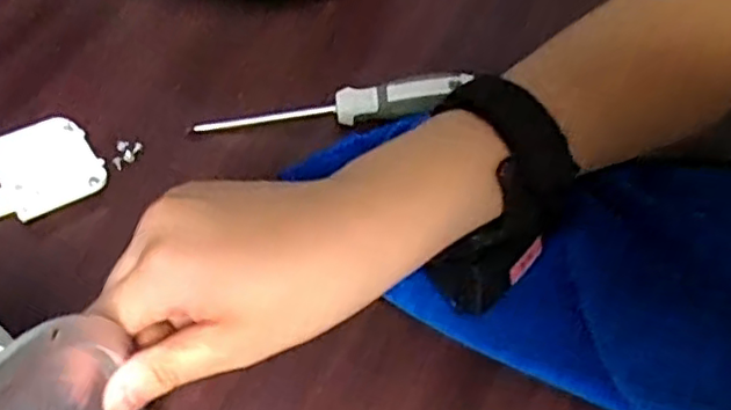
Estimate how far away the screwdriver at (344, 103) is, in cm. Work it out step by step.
Opposite edges: (192, 130), (453, 91)
Physical span parallel to the image plane ≈ 17.2 cm
Span in the image = √((453 − 192)² + (130 − 91)²) = 264 px
Focal length ≈ 730 px
Depth = focal length × physical span ÷ span in the image = 730 × 17.2 ÷ 264 = 47.6 cm
